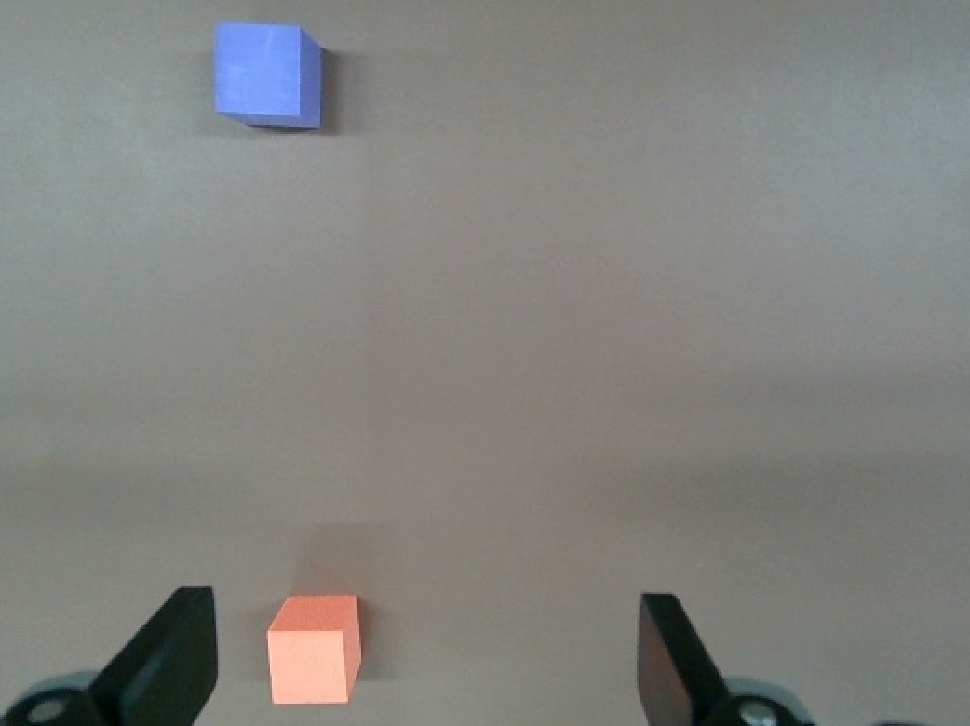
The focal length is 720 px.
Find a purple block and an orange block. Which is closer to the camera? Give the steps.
Purple block: pixel (267, 77), depth ≈ 49.6 cm
Orange block: pixel (315, 650), depth ≈ 56.4 cm
Compare the depths: 49.6 < 56.4
Answer: purple block
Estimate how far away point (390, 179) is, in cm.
56.2
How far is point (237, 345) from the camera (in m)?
0.584
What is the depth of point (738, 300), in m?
0.574
